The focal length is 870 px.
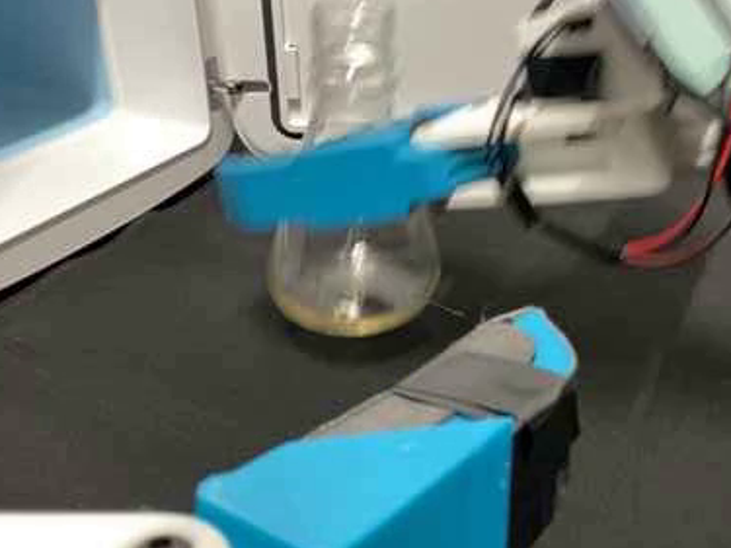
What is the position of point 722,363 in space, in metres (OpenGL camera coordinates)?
(0.159, -0.040, -0.385)

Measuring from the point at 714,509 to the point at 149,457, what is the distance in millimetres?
210

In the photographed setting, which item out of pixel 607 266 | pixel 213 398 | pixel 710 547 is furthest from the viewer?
pixel 607 266

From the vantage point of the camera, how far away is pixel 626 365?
15.19 inches

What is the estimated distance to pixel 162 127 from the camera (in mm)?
566

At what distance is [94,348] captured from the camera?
408mm

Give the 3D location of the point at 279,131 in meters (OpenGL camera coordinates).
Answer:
(-0.056, 0.093, -0.568)

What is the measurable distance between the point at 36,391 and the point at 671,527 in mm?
261

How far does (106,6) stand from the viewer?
553 mm

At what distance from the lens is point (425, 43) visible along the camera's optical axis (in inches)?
21.27

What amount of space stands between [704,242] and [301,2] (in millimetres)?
276

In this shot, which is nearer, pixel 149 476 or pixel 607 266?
pixel 149 476

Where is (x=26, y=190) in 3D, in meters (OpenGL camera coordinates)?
(-0.187, 0.047, -0.494)

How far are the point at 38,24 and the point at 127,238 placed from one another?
0.634ft

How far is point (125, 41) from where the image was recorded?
1.830ft

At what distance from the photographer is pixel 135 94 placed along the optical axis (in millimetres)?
574

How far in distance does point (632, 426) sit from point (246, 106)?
0.327 metres

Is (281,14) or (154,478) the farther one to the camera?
(281,14)

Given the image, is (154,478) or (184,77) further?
(184,77)

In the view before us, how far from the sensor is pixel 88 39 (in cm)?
57.4

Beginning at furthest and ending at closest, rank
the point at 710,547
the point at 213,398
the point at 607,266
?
the point at 607,266 > the point at 213,398 > the point at 710,547

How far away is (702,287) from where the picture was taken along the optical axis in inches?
17.35
